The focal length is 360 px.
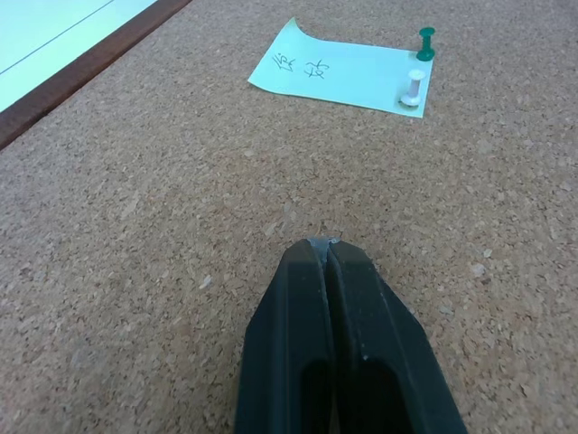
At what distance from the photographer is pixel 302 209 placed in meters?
0.118

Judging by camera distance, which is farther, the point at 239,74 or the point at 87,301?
the point at 239,74

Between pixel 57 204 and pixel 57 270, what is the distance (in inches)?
1.12

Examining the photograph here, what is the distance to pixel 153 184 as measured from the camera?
128mm

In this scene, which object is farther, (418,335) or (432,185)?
(432,185)

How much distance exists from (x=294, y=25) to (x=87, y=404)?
7.56 inches

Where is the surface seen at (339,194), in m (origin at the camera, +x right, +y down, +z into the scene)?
(0.017, -0.008, 0.120)

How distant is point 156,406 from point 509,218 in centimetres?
11.5

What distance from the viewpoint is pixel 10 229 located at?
0.390ft

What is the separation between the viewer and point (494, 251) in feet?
0.343

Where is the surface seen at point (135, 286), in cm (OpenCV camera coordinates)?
(-4.5, 2.0, 10.4)

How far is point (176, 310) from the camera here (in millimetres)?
99

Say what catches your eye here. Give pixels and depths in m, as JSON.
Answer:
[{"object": "green pin", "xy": [426, 44], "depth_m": 0.162}, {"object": "white pin", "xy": [413, 88], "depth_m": 0.140}]

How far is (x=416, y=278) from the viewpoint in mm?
101

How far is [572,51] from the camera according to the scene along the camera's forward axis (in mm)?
164

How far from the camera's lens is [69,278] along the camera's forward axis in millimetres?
106

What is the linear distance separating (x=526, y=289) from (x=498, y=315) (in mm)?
12
